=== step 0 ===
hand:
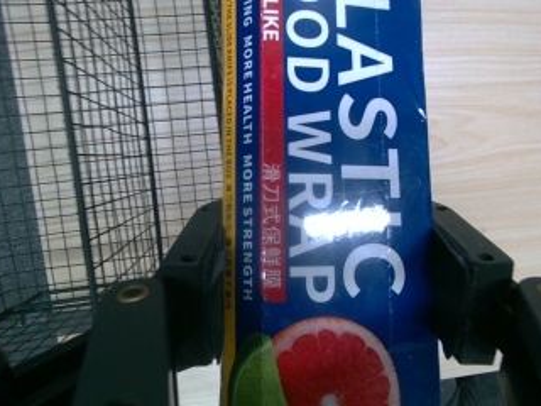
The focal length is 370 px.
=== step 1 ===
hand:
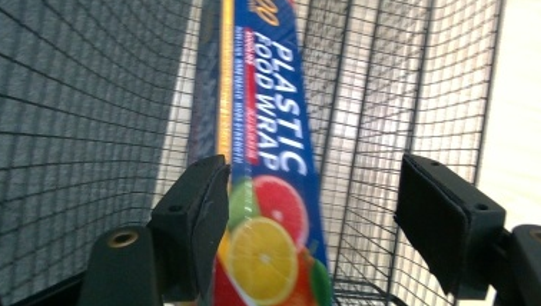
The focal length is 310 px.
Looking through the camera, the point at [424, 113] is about 337 mm away.
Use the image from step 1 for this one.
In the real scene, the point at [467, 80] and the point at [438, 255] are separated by 336 mm, point to point.
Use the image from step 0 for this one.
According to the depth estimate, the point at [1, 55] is 293 mm from the camera.
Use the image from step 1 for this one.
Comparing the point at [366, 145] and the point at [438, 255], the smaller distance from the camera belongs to the point at [438, 255].
